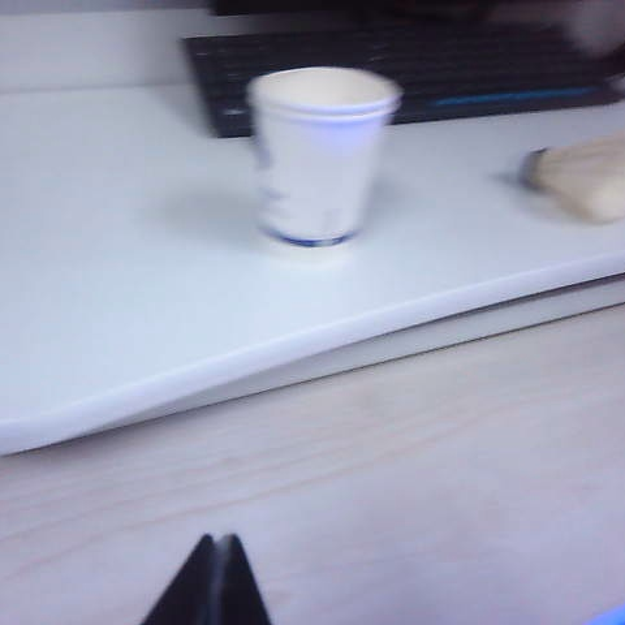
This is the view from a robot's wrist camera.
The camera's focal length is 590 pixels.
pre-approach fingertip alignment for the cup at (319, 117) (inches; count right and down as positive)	[1.0, -1.0]
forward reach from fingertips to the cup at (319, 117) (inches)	8.9
